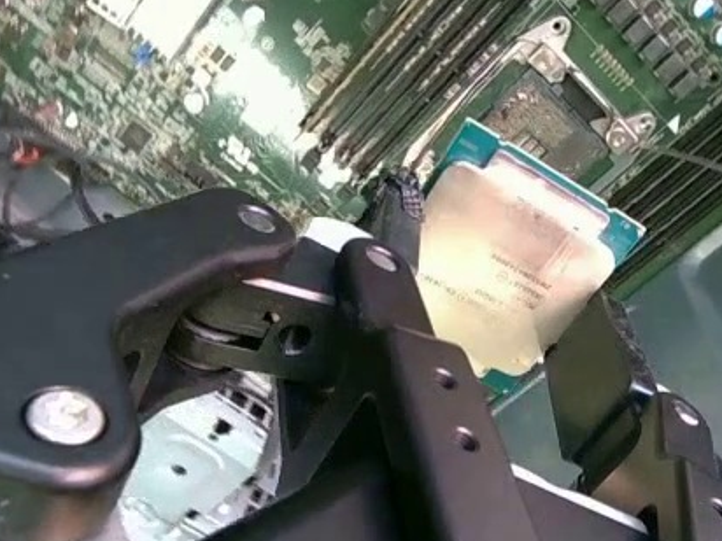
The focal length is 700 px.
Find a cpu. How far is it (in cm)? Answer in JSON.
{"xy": [509, 268], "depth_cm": 15.1}
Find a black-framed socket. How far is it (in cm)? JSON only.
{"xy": [561, 109], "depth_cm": 29.6}
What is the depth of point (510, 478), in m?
0.079
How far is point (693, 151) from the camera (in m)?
0.306
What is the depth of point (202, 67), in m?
0.294
